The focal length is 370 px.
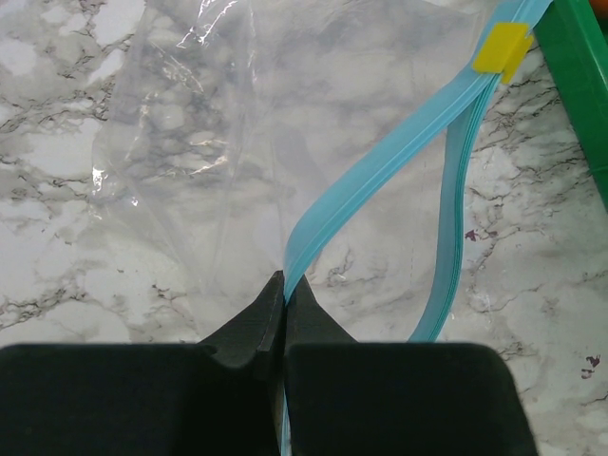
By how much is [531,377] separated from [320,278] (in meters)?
0.19

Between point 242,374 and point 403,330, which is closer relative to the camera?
point 242,374

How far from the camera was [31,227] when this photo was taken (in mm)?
328

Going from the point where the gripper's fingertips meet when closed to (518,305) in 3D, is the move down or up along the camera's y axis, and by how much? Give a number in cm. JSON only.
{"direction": "down", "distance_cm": 3.9}

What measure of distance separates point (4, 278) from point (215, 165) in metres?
0.22

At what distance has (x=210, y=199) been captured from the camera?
0.31 metres

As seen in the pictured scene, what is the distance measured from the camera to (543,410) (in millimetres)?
293

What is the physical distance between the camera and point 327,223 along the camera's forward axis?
0.11 m

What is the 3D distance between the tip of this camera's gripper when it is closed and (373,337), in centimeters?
17.8

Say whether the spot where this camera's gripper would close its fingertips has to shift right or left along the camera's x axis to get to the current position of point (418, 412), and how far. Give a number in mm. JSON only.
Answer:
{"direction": "right", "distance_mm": 16}

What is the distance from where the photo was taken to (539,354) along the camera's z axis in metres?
0.29

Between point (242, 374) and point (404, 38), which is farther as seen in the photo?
point (404, 38)

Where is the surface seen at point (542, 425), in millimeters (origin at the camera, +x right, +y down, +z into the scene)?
(188, 153, 293)

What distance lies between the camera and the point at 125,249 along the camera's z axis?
32.1 centimetres

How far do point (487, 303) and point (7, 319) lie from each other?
0.42 metres

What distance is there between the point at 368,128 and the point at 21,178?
1.010 feet

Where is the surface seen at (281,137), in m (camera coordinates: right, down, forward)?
(-0.021, -0.079, 0.308)

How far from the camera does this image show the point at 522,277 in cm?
29.3

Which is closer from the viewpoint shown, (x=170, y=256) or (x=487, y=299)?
(x=487, y=299)

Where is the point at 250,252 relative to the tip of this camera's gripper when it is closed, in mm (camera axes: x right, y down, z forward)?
(-41, -2, 163)

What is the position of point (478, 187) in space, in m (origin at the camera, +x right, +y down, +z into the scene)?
(0.136, -0.036, 0.295)

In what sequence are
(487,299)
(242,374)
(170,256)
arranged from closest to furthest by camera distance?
(242,374), (487,299), (170,256)

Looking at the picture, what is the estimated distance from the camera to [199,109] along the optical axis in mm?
314

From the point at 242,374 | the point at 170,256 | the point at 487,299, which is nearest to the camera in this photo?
the point at 242,374

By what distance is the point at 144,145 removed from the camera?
318 mm

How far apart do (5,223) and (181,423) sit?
1.299 ft
